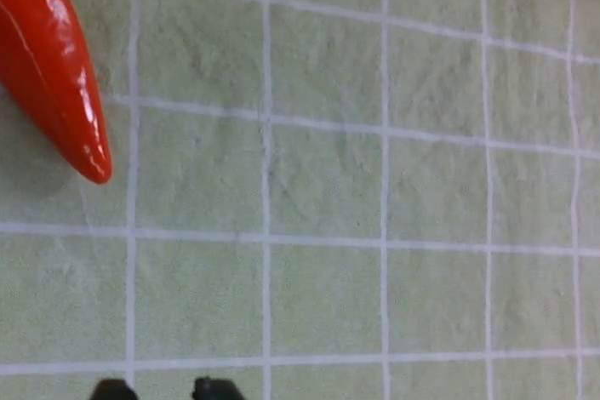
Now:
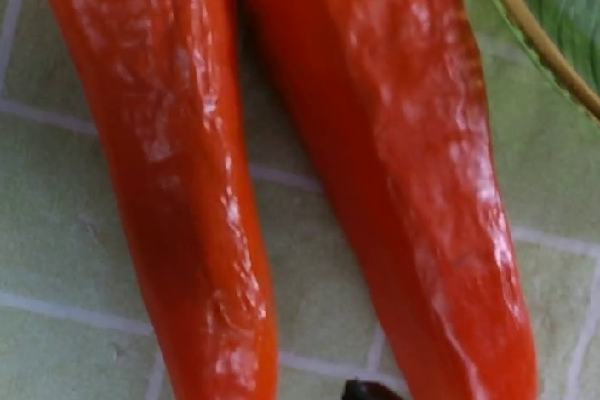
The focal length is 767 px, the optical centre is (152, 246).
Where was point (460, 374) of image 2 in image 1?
[20, 35]
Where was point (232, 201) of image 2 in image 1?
out of view
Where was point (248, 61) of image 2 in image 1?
out of view
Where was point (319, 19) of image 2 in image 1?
out of view
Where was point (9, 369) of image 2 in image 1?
out of view
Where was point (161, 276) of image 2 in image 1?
out of view
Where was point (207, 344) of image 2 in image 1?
out of view
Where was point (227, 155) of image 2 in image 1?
out of view
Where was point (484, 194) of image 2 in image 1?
out of view
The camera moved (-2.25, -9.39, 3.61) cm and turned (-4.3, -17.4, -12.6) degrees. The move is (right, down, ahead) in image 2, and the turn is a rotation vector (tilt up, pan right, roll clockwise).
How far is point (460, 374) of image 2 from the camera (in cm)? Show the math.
In image 1: (20, 35)
Lens distortion: small
With the camera's turn undone = (20, 35) rotated by (4.3, 17.4, 12.6) degrees = (310, -28)
Parallax in y = -28 − 374 = -402 px
Pixels from centre = -28 − 246 = -274 px
Depth = (focal length × move down − pixels from centre × move ahead) / parallax = (767 × (-9.39) − (-274) × 3.61) / (-402) = (-7202.13 − (-989.14)) / (-402) = -6212.99 / (-402) = 15.5 cm
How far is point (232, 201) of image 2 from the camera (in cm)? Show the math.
In image 1: out of view, so can't triangulate
Depth by eye ≈ 14.3 cm
